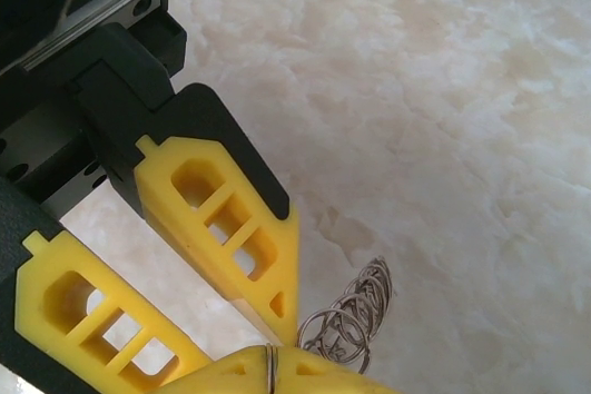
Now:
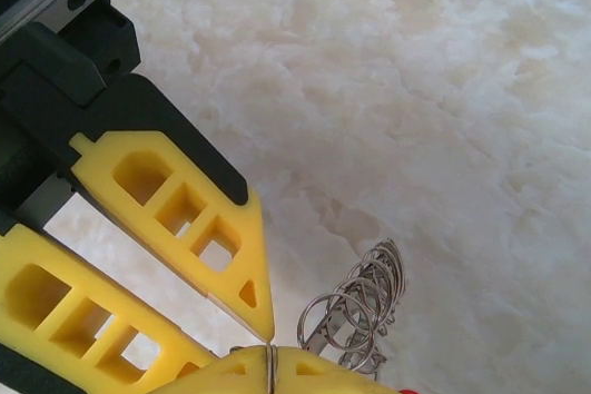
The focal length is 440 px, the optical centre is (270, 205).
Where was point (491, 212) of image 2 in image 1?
[480, 233]
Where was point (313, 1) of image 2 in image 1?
[323, 9]
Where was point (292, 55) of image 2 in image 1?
[299, 59]
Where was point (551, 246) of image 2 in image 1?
[534, 272]
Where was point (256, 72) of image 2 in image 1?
[262, 73]
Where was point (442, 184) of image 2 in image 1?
[436, 202]
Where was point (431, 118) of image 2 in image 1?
[430, 137]
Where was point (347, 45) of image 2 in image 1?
[354, 56]
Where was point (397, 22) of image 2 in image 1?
[404, 40]
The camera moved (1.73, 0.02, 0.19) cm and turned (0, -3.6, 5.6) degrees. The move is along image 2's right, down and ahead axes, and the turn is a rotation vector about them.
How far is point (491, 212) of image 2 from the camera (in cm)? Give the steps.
In image 1: (480, 233)
Lens distortion: small
With the camera's turn undone = (480, 233) rotated by (0, 3.6, -5.6) degrees = (517, 211)
Shift in x = 517 - 491 = 26 px
Pixels from centre = 517 - 270 = 247 px
Depth = (focal length · move right - pixels from centre · move ahead) / shift = (440 · 1.73 - 247 · 0.19) / 26 = (761.2 - 46.93) / 26 = 714.27 / 26 = 27.5 cm
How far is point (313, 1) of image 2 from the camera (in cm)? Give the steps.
In image 1: (323, 9)
Lens distortion: small
With the camera's turn undone = (323, 9) rotated by (0, 3.6, -5.6) degrees = (332, 2)
Shift in x = 332 - 313 = 19 px
Pixels from centre = 332 - 270 = 62 px
Depth = (focal length · move right - pixels from centre · move ahead) / shift = (440 · 1.73 - 62 · 0.19) / 19 = (761.2 - 11.78) / 19 = 749.42 / 19 = 39.4 cm
